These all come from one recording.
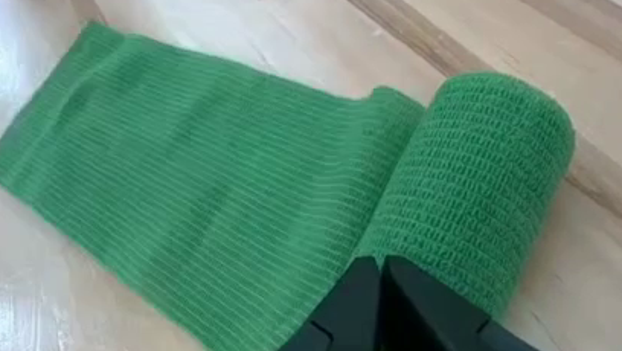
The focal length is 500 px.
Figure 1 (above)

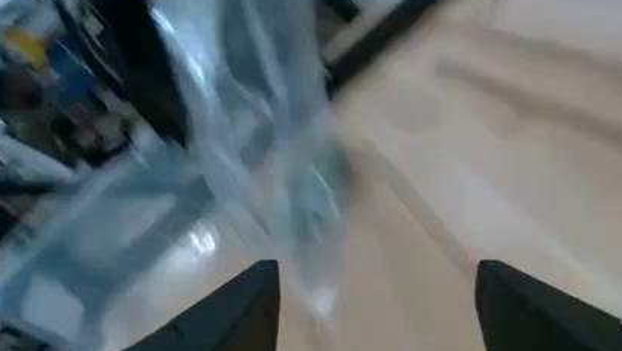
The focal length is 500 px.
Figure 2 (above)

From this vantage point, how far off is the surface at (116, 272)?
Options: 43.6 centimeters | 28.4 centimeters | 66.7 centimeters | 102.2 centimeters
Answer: 66.7 centimeters
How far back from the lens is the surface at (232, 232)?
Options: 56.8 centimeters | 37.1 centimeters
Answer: 56.8 centimeters
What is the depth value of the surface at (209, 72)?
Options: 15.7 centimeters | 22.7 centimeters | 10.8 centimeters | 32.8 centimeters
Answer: 32.8 centimeters
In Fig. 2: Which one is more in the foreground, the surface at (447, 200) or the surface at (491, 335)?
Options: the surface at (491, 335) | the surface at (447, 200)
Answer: the surface at (491, 335)
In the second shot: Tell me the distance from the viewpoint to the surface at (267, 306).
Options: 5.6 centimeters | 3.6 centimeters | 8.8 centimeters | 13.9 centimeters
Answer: 8.8 centimeters
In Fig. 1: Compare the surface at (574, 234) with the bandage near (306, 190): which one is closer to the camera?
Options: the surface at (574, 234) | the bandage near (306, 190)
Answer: the surface at (574, 234)
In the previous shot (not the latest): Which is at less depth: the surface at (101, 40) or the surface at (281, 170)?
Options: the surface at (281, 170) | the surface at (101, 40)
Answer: the surface at (281, 170)
